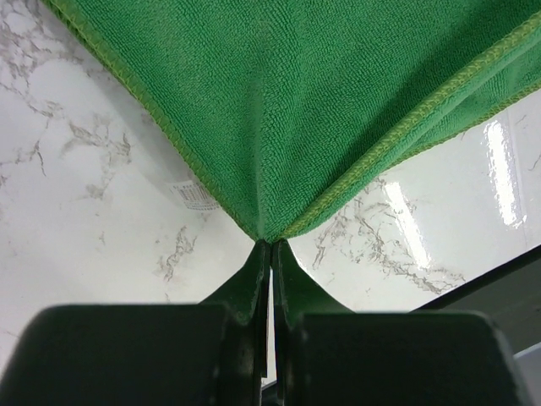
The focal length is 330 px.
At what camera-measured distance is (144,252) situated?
18.6 cm

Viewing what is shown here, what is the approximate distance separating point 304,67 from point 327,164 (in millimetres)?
40

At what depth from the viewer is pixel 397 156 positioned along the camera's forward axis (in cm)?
13.9

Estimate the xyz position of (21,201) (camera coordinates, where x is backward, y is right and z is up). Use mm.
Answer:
(-159, -123, 1)

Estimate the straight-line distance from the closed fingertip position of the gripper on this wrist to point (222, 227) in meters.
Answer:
0.047

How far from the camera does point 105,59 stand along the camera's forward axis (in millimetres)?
120

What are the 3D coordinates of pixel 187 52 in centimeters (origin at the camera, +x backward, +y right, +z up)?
(-12.7, -3.4, 5.8)

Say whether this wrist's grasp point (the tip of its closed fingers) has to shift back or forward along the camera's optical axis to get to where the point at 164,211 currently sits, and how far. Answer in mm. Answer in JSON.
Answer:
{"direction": "forward", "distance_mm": 26}

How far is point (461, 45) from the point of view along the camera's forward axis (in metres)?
0.136

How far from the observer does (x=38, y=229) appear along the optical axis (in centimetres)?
16.8

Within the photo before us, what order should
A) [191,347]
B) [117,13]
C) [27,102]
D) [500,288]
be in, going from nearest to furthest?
[191,347] → [117,13] → [27,102] → [500,288]

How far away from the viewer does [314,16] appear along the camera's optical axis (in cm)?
12.9

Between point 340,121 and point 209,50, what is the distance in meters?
0.059

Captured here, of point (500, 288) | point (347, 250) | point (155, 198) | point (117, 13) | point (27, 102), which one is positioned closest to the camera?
point (117, 13)

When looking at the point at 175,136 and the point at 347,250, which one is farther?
the point at 347,250

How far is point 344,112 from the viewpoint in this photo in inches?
5.41

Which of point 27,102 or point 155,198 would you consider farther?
point 155,198

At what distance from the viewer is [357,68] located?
0.135 metres

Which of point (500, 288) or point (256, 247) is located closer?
point (256, 247)

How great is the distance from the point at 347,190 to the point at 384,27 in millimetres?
68

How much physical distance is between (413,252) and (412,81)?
0.415 feet

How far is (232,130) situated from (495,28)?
117 mm

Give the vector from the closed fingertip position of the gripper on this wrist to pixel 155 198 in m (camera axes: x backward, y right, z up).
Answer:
(-0.021, -0.060, 0.022)

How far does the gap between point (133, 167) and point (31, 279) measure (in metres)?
0.092

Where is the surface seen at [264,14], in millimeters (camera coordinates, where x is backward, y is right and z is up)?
(-125, -4, 72)

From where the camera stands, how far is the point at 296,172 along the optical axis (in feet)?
0.449

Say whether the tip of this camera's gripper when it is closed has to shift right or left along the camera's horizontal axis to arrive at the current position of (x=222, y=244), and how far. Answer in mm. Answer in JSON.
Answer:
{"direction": "left", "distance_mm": 29}
